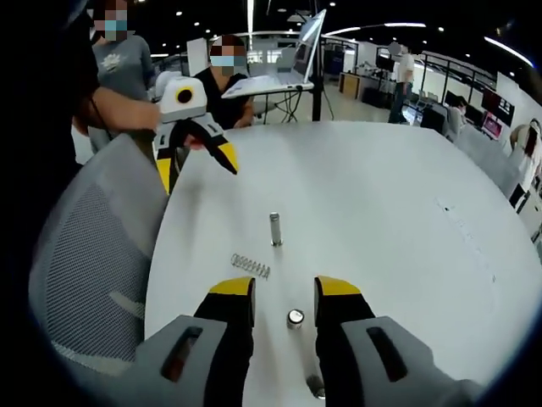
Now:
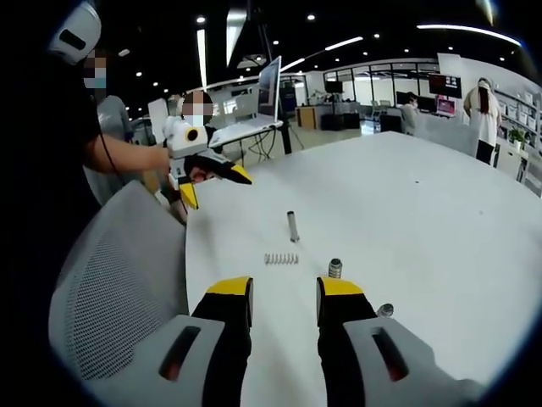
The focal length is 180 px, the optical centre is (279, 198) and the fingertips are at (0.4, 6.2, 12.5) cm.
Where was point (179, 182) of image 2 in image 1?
[159, 155]
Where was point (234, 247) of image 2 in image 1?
[211, 233]
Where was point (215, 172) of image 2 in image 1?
[205, 146]
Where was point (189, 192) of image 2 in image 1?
[164, 171]
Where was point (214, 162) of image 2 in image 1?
[206, 133]
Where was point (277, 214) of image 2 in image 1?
[269, 204]
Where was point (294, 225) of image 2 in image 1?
[277, 229]
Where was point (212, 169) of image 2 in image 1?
[203, 141]
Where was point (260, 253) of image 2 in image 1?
[231, 251]
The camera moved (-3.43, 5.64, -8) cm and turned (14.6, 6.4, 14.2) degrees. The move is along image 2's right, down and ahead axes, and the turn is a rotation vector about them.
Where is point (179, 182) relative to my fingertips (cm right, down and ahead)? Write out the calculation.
Match in image 1: (159, 155)
Lens distortion: too large to triangulate
Depth by eye ≈ 25.8 cm
Right of the camera ≈ -16.1 cm
Down from the camera ≈ -2.6 cm
Offset = (right, down, depth) − fingertips = (-16.1, -2.6, 25.8) − (0.4, 6.2, 12.5) = (-16.5, -8.8, 13.3) cm
Between the fingers? no
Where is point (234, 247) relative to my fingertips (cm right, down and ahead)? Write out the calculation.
Match in image 1: (211, 233)
Lens distortion: small
Without the rotation = (211, 233) rotated by (-14.6, -6.4, -14.2) degrees = (197, 309)
Parallax in y = 309 − 247 = 62 px
Pixels from centre = 309 − 198 = 111 px
Depth = (focal length × move down − pixels from centre × move ahead) ÷ parallax = (180 × 5.64 − 111 × (-8)) ÷ 62 = (1015.2 − (-888)) ÷ 62 = 1903.2 ÷ 62 = 30.7 cm
Right of the camera ≈ -8.2 cm
Down from the camera ≈ 8.7 cm
Offset = (right, down, depth) − fingertips = (-8.2, 8.7, 30.7) − (0.4, 6.2, 12.5) = (-8.6, 2.5, 18.2) cm
Between the fingers? no
